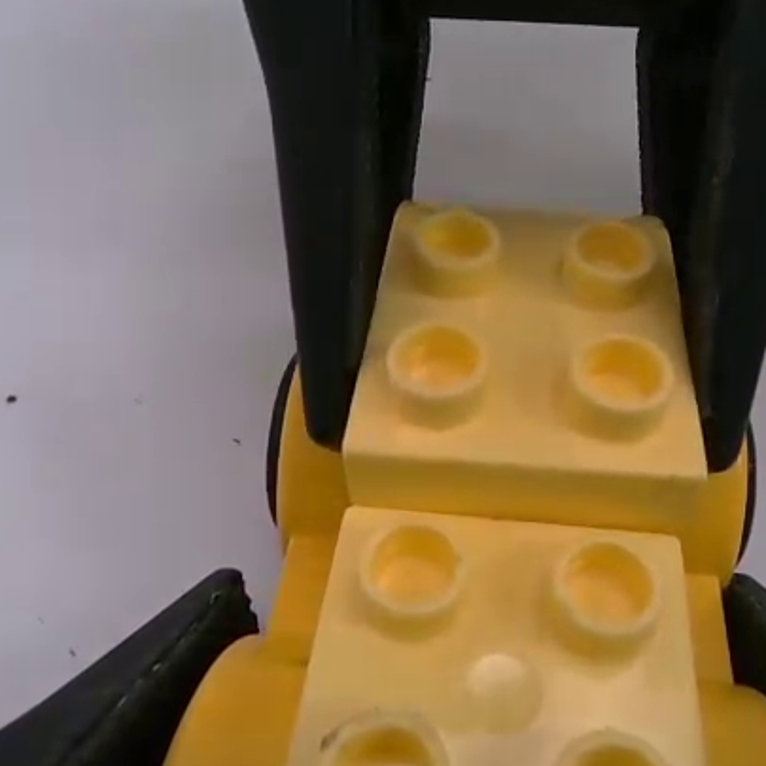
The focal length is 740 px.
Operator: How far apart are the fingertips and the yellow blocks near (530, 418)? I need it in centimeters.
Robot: 3.7 centimeters, roughly.
